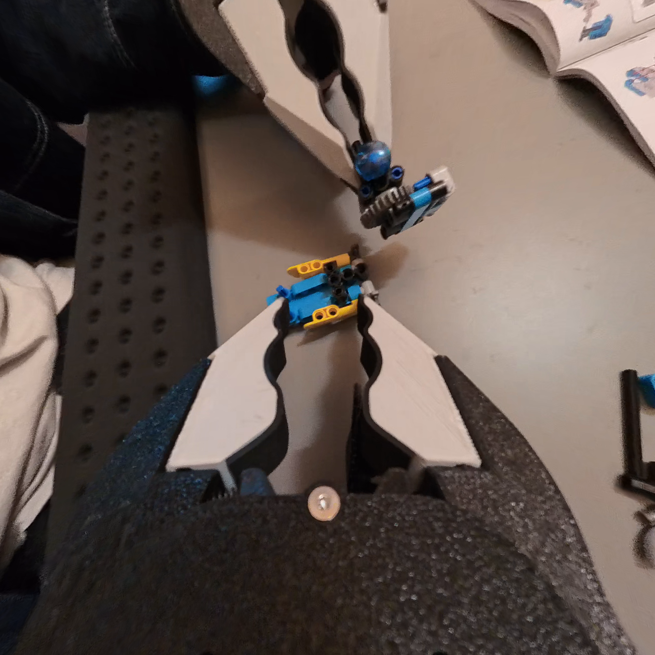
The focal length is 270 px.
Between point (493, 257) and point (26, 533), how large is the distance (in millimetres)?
398

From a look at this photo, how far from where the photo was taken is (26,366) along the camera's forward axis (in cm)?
22.2

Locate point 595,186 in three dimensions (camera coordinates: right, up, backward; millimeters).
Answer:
(161, 85, -166)

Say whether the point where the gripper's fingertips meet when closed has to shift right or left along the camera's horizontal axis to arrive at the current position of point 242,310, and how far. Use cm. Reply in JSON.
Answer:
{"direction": "left", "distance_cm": 5.7}

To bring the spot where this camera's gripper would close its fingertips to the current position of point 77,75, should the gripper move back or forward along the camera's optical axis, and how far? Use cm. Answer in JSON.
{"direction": "forward", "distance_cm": 8.6}

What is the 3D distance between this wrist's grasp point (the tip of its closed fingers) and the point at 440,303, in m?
0.07

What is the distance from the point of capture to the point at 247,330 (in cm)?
10.7

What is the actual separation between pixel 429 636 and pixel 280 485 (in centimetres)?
12.6

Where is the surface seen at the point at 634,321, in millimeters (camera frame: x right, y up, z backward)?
(157, 3, -140)

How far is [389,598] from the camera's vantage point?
0.133ft

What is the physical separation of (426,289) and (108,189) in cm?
25.6

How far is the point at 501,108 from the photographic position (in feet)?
0.64

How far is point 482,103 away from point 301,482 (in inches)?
11.12

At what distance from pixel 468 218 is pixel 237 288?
16.0 centimetres

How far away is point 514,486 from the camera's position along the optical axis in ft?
0.19

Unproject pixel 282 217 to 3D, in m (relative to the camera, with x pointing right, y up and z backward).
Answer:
(-0.034, 0.082, -0.204)

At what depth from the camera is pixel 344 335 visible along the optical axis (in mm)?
168

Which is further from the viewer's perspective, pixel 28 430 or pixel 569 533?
pixel 28 430

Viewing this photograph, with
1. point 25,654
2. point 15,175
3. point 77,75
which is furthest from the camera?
point 15,175

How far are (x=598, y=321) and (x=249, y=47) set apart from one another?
8.61 inches

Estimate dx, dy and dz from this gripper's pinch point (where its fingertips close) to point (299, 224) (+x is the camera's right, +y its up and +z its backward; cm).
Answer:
(-2.0, 6.0, -4.7)

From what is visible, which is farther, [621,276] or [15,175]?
[15,175]

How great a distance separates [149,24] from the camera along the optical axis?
0.672ft

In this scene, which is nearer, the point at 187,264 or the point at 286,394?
the point at 286,394

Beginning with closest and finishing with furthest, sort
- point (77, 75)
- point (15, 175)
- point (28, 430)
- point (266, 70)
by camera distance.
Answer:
point (266, 70) → point (28, 430) → point (77, 75) → point (15, 175)

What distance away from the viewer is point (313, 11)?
130 millimetres

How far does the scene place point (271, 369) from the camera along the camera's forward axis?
9.7 centimetres
